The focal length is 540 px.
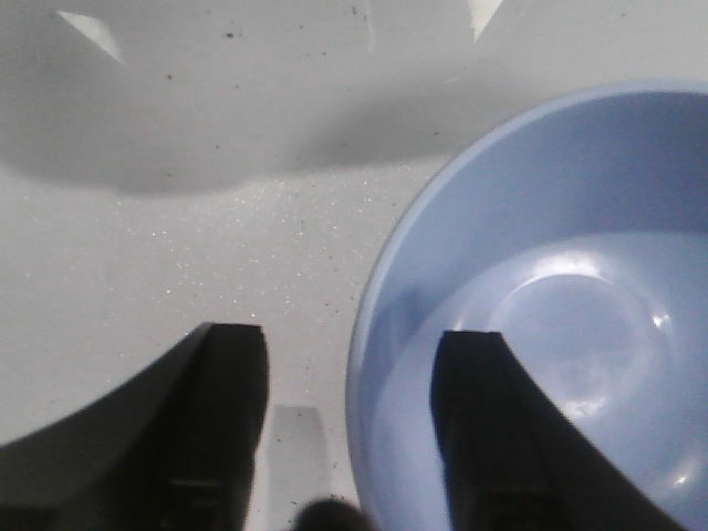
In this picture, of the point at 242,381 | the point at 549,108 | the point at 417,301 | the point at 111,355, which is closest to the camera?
the point at 242,381

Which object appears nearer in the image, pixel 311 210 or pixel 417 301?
pixel 417 301

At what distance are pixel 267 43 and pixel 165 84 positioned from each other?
3.6 centimetres

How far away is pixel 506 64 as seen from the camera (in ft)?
0.582

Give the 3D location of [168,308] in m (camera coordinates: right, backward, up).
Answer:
(-0.059, -0.171, -0.021)

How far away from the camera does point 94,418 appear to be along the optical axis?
7.9cm

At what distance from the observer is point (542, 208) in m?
0.152

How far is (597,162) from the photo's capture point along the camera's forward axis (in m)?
0.139

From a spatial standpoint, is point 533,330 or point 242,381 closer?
point 242,381

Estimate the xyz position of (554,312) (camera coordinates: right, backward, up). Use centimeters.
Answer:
(6.2, -17.0, -2.2)

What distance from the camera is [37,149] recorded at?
0.579 feet

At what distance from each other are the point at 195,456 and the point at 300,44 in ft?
0.455

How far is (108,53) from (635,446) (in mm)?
207

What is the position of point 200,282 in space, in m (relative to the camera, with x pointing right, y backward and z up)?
(-0.049, -0.172, -0.013)

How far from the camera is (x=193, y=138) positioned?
0.177 m

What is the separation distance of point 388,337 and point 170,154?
96mm

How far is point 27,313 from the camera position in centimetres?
17.1

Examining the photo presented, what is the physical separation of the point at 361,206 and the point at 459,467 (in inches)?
3.88

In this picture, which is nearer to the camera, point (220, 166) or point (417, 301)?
point (417, 301)

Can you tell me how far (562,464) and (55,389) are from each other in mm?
153

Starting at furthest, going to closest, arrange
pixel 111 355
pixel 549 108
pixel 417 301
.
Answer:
pixel 111 355 > pixel 417 301 > pixel 549 108

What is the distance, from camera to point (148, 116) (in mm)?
177

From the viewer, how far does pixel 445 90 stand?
6.97 inches
